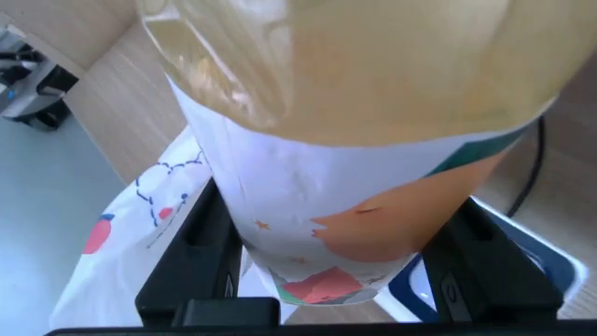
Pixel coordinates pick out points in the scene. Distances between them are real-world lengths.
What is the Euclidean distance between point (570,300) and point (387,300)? About 11.1 cm
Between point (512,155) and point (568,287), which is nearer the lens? Point (568,287)
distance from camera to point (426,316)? About 21.0 cm
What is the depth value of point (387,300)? About 22.5 cm
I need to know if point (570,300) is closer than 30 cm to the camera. Yes
